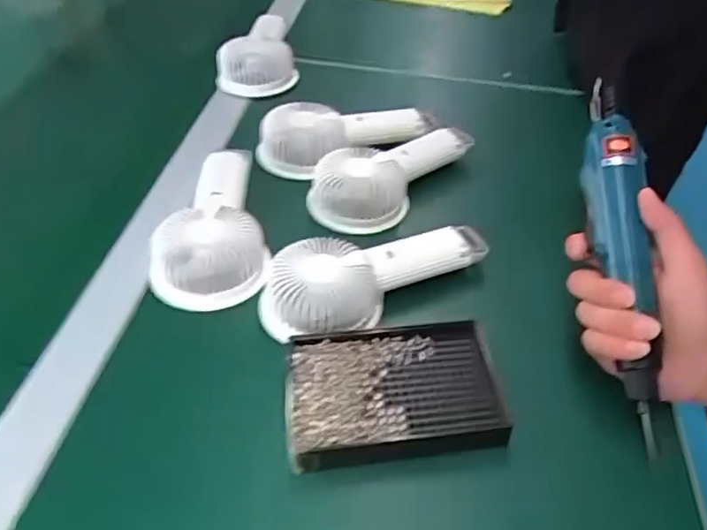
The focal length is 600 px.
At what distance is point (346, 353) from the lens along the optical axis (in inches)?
16.47

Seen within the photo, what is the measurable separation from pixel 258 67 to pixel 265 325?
363 mm

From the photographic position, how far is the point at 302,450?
0.361 meters

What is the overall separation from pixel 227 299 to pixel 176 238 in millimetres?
60

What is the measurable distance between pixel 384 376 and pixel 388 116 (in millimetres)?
300

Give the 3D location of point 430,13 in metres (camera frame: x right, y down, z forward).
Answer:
(0.119, -0.387, 0.920)

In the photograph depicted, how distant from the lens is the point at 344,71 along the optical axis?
2.546 ft

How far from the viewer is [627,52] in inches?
24.62

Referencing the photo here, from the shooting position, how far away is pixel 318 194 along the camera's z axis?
21.43 inches

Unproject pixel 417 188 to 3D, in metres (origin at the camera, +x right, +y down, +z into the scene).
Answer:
(0.061, -0.073, 0.573)

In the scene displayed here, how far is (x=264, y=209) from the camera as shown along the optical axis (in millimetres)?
588

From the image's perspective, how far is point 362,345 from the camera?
0.422 m

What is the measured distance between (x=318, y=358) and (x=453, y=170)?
28.6 cm

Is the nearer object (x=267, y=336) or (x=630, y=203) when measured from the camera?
(x=630, y=203)

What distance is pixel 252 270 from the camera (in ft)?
1.531

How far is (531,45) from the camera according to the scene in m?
1.027

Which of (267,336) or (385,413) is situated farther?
(267,336)

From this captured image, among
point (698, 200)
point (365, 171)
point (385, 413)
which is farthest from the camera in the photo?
point (698, 200)

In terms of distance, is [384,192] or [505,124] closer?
[384,192]

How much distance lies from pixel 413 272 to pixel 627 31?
1.327ft

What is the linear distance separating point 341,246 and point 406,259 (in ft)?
0.166

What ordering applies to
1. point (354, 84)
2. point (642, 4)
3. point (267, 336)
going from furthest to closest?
point (354, 84), point (642, 4), point (267, 336)

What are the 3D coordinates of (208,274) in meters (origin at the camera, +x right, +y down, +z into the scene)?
(-0.109, 0.007, 0.463)
